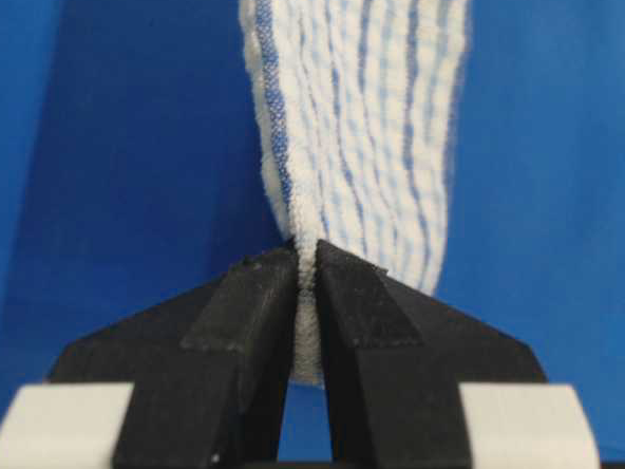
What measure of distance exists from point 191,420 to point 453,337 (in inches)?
1.57

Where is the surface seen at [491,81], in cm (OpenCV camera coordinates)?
(7.8, -6.7, 29.4)

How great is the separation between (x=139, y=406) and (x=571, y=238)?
9.75 inches

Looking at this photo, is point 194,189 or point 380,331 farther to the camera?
point 194,189

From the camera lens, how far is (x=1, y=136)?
25.6 cm

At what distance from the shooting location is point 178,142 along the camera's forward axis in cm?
26.8

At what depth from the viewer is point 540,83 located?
0.30 meters

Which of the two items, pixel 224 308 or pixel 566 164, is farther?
pixel 566 164

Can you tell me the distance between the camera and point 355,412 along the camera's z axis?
92 mm

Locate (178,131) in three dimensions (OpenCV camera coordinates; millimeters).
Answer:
(-54, -41, 268)

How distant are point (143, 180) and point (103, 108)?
33mm

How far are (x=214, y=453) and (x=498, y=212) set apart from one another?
9.11 inches

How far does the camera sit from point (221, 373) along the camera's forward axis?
8.8cm

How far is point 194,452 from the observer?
7.2 cm

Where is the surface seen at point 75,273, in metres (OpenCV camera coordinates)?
(-0.090, 0.015, 0.254)

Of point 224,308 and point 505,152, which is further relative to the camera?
point 505,152

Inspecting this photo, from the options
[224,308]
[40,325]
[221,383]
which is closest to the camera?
[221,383]

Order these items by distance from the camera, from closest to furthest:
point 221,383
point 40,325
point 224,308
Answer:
point 221,383, point 224,308, point 40,325

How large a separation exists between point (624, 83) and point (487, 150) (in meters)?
0.08

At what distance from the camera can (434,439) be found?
75 mm

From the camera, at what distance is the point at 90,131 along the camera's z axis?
26.2 centimetres

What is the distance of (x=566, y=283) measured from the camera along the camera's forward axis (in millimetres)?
285

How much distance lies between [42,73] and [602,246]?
243mm
